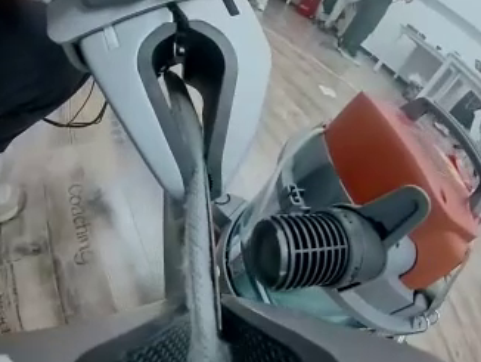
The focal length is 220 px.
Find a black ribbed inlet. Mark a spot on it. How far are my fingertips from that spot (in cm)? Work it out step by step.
Where the fingertips would meet: pixel (200, 296), depth ≈ 10.7 cm
Black ribbed inlet: pixel (292, 251), depth ≈ 12.5 cm
Ahead = object depth - fingertip depth = 12.5 - 10.7 = 1.8 cm
Right of the fingertips ≈ 5.3 cm
Down from the fingertips ≈ -1.7 cm
Straight-line distance = √(ahead² + right² + down²) = √(1.8² + 5.3² + (-1.7)²) = 5.8 cm
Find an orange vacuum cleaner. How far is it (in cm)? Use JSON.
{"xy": [360, 231], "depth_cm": 14.1}
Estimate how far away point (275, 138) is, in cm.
84.0
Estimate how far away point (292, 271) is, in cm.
12.4
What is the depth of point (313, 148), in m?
0.229
